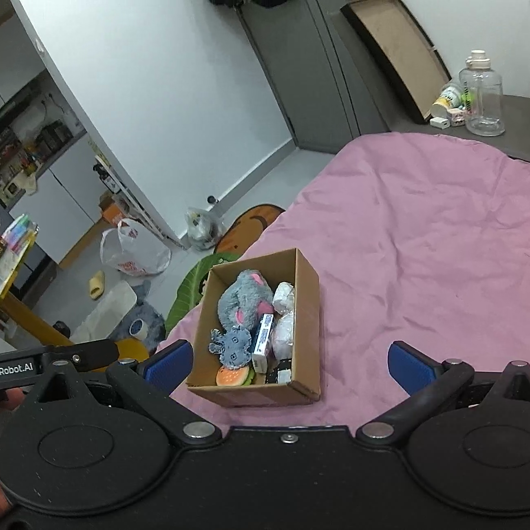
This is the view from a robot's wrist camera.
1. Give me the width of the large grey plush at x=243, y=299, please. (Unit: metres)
0.066 m
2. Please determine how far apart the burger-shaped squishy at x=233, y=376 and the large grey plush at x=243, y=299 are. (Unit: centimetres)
11.0 cm
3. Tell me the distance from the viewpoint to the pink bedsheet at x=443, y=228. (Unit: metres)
0.457 m
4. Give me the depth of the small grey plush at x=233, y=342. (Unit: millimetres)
418 mm
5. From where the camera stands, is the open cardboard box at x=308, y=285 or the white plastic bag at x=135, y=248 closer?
The open cardboard box
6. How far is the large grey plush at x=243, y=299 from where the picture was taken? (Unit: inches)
16.8 in
